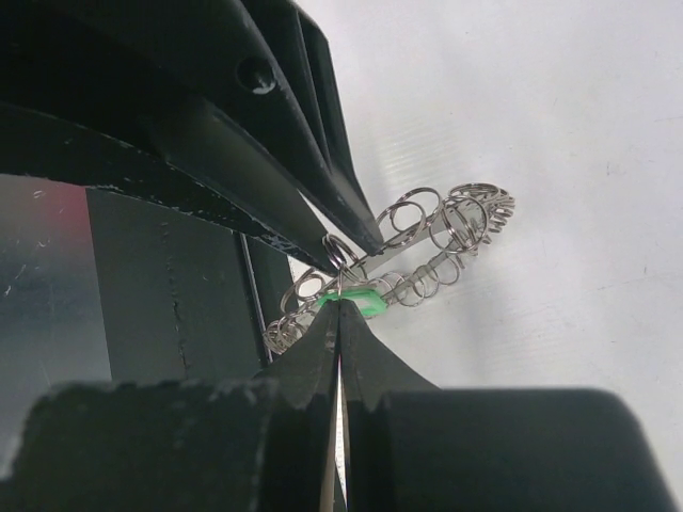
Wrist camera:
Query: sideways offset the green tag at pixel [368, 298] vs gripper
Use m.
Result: 0.012m right
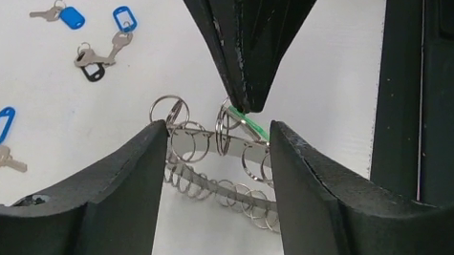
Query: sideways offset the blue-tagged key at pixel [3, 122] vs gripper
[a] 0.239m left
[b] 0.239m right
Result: a
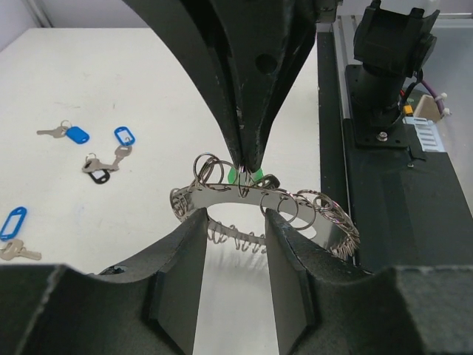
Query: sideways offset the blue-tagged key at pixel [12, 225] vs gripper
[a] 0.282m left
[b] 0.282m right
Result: a
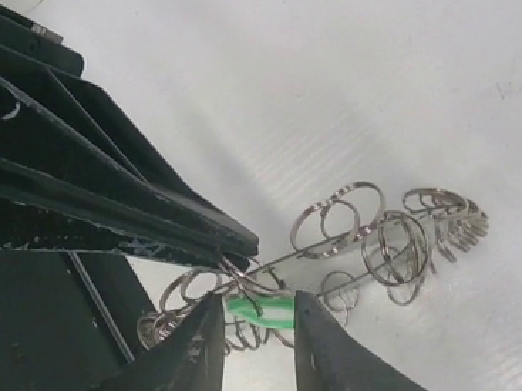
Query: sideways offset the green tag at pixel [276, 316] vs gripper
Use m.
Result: 0.006m right
